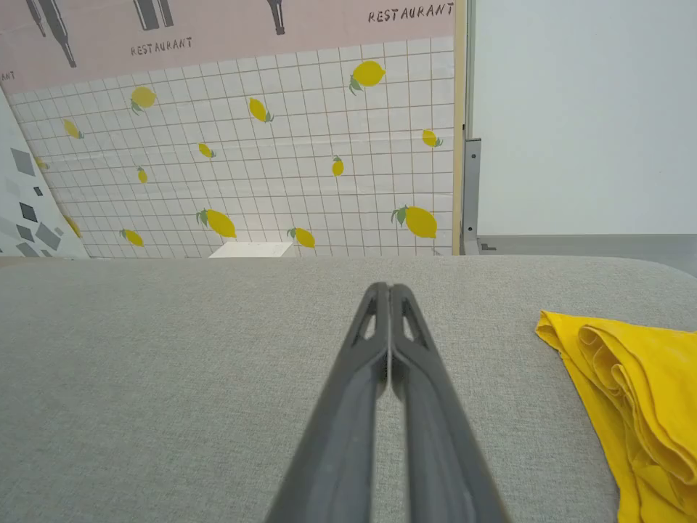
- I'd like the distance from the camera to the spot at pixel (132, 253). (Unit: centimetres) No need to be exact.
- ~124cm
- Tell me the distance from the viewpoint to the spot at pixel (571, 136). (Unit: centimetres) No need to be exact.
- ~88cm
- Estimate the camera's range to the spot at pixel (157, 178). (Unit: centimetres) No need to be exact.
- ~105cm
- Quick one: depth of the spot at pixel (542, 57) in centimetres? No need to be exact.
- ~81cm
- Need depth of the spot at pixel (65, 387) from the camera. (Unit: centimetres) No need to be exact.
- ~31cm
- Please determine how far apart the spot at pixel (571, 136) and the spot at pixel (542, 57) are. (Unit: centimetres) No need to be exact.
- ~21cm
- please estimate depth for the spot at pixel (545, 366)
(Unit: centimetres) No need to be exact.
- ~26cm
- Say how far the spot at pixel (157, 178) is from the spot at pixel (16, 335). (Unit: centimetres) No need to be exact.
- ~75cm
